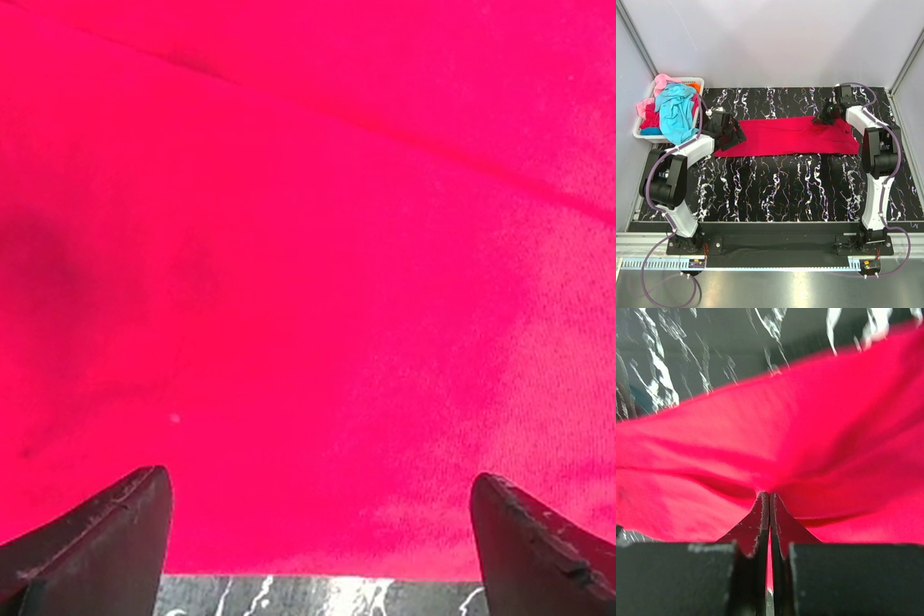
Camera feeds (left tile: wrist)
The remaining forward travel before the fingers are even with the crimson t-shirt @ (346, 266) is 0.07 m.
